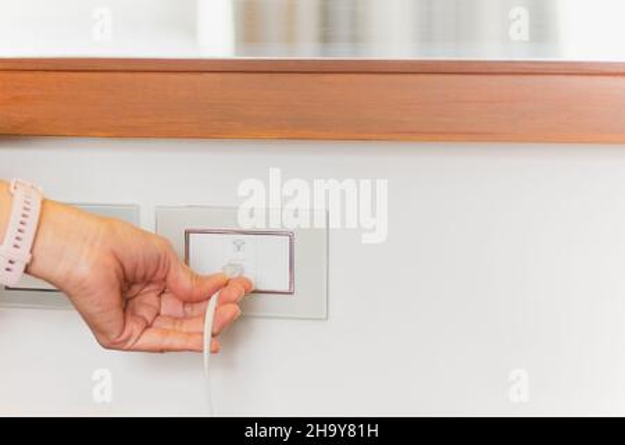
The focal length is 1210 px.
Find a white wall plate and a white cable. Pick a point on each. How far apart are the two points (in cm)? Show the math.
White wall plate: at (261, 260), depth ≈ 84.2 cm
White cable: at (209, 333), depth ≈ 80.4 cm
Difference in the image plane ≈ 5.7 cm
Depth difference = 84.2 - 80.4 = 3.8 cm
Straight-line distance = √(difference in the image plane² + depth difference²) = √(5.7² + 3.8²) = 6.9 cm
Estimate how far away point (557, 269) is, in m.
0.825
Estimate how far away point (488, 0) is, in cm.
80.9
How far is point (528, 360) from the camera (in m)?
0.835
